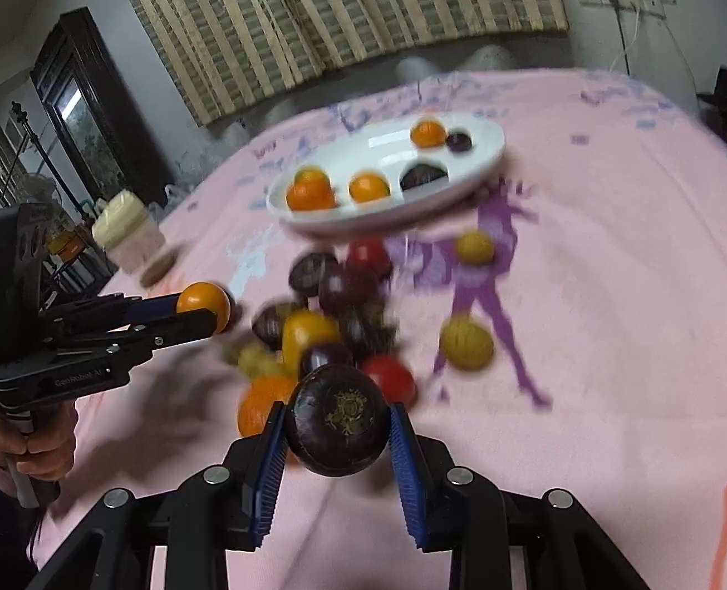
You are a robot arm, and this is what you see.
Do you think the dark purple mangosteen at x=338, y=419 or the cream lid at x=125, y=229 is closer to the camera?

the dark purple mangosteen

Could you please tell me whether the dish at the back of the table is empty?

No, it has fruit in it.

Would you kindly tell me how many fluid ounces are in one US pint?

One US pint contains 16 US fluid ounces.

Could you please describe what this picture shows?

A gripper holds a dark purple, round fruit above a table with a pink patterned cloth, where assorted fruits lie near a white dish holding more fruit, while a second gripper at the left holds an orange fruit.

